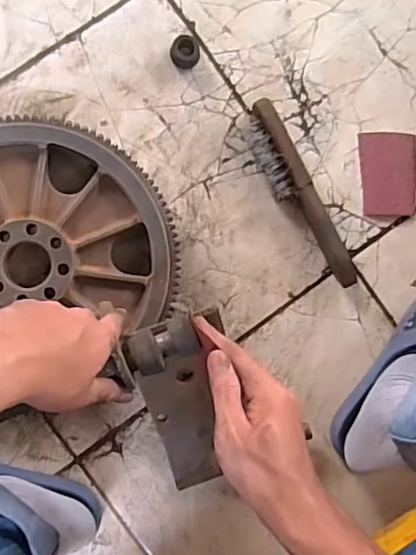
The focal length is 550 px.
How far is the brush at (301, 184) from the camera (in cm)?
64.4
